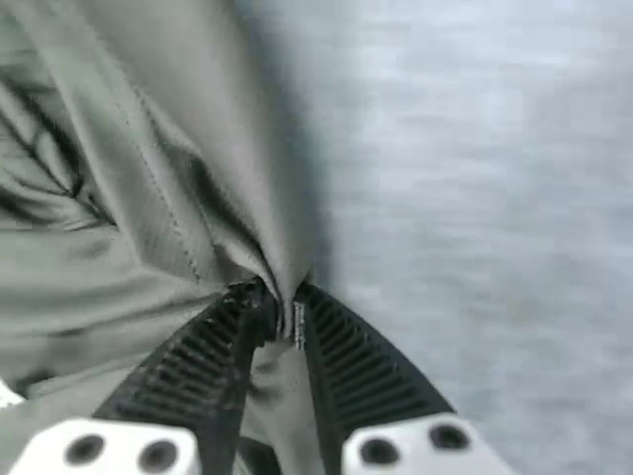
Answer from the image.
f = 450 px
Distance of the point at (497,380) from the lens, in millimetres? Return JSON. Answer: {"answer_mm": 147}
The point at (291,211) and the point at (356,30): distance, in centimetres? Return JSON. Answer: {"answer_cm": 5.2}
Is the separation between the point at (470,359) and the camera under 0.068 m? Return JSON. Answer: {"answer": false}
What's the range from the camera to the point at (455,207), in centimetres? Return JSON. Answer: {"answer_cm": 13.3}
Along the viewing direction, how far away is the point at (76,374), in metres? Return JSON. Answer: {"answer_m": 0.147}
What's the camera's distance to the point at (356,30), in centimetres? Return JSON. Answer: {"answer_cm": 12.2}
